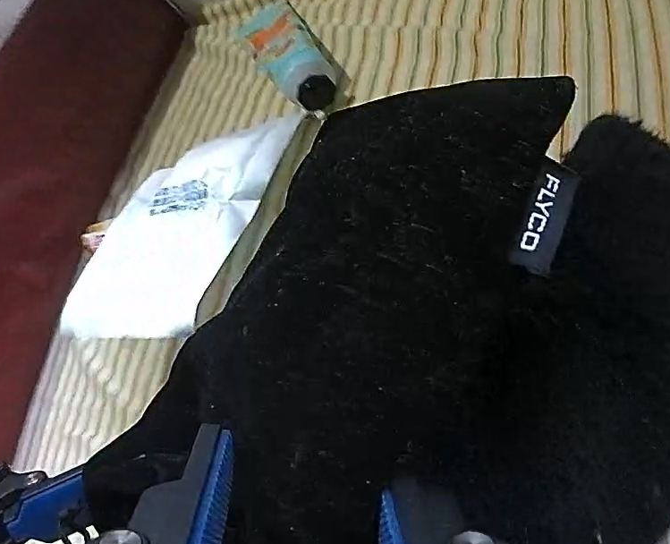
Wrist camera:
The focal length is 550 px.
Operator: How far does the surface at <554, 351> lie from the point of view of this shot? (in meters)
Robot: 0.138 m
Operator: The surface at <46, 301>: more than 0.2 m from the lens or not?
Robot: Yes
Operator: What's the z-distance of the surface at <631, 541> from the camera? (in meters)
Robot: 0.110 m
Operator: Find which of the surface at <595, 484> and the surface at <107, 361> lies farther from the camera.
Robot: The surface at <107, 361>
Operator: Can you tell how far the surface at <477, 521> is from the camera? (in meters)
Robot: 0.131 m
